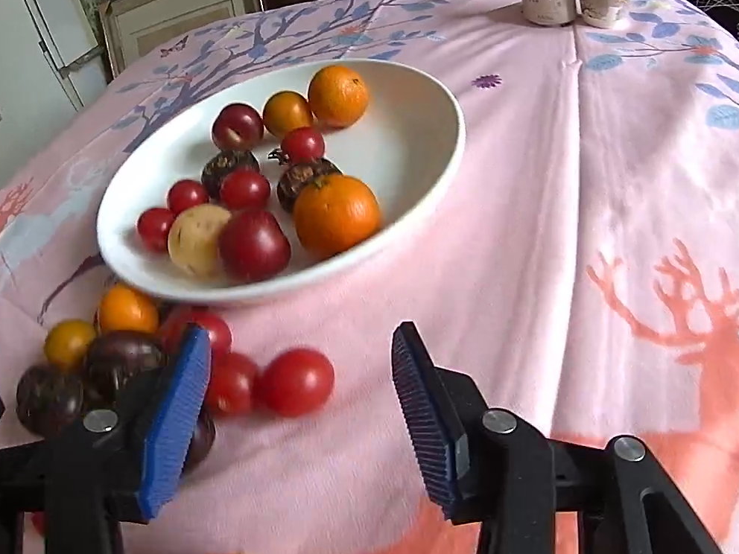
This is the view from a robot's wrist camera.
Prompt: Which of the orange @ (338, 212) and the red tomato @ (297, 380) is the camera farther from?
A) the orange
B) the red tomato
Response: A

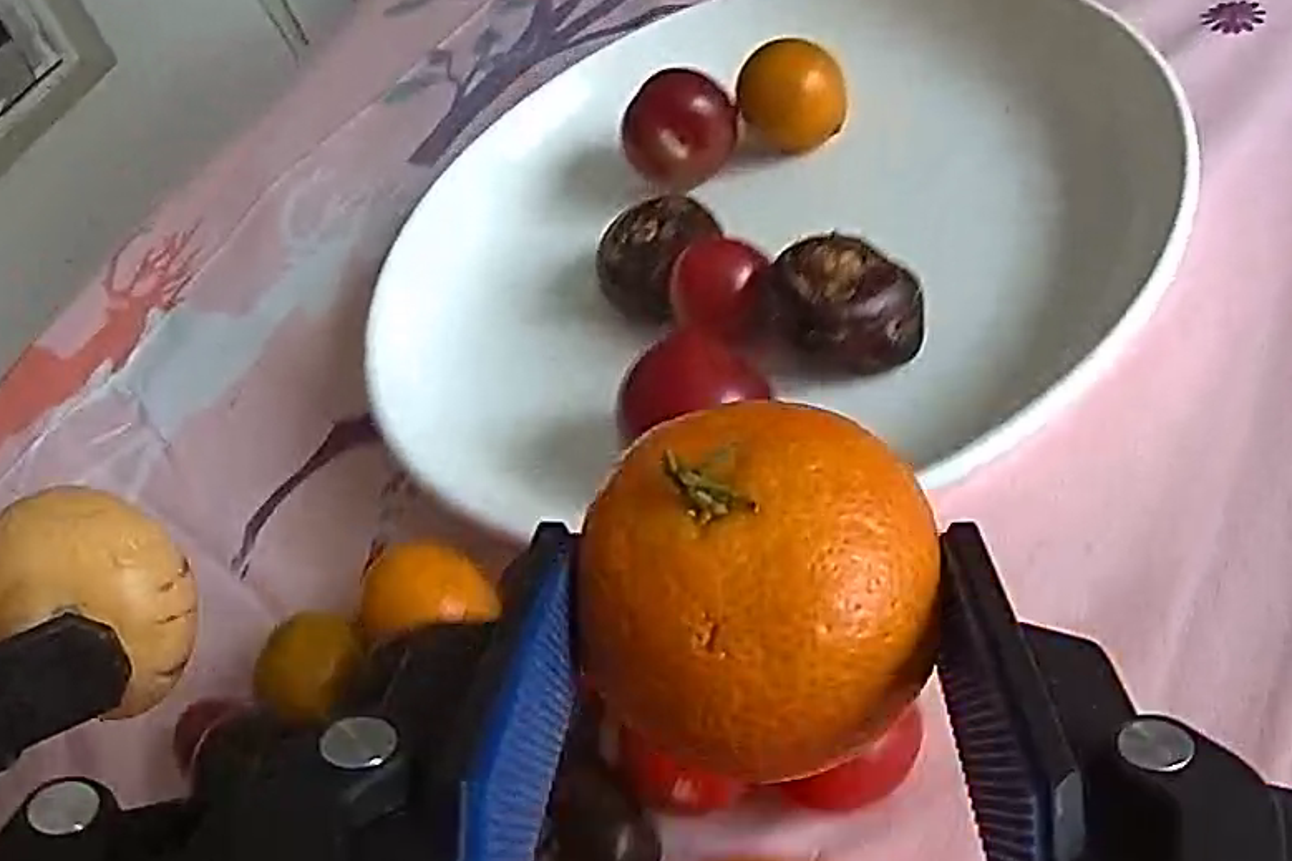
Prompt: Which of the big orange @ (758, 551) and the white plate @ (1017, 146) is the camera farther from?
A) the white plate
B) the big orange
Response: A

